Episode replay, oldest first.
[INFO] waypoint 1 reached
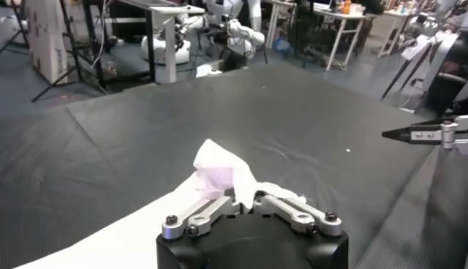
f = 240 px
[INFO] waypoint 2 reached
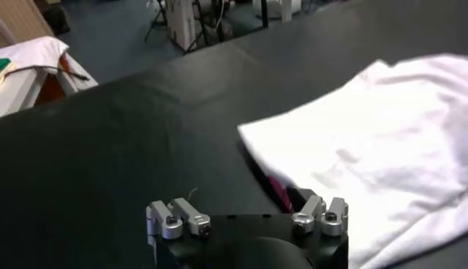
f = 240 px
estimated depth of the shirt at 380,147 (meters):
0.24
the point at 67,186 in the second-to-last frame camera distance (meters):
0.30
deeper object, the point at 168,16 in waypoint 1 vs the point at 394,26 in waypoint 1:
point at 394,26 in waypoint 1
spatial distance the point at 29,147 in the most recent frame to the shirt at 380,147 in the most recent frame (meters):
0.50
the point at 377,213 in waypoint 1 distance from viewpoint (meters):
0.33
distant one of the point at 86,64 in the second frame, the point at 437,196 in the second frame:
point at 86,64 in the second frame
